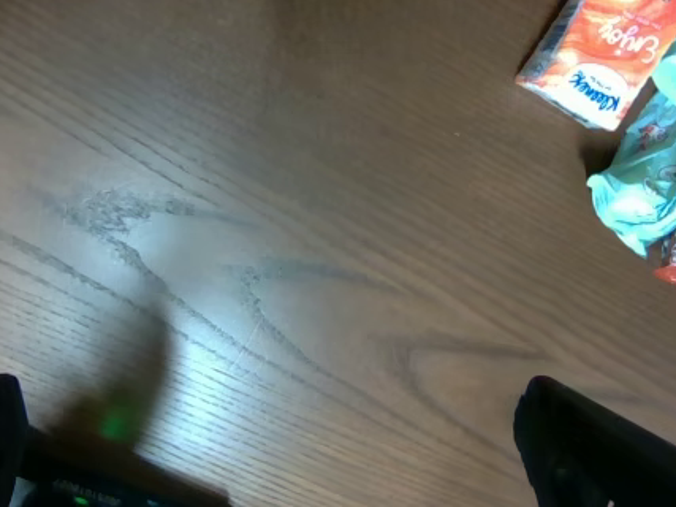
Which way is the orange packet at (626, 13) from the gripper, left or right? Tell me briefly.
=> It's right for the orange packet at (626, 13).
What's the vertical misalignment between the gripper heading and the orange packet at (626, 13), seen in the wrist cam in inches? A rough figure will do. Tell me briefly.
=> Go 2 inches up.
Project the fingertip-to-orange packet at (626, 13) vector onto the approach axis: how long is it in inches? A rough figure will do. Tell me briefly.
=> 8 inches forward.
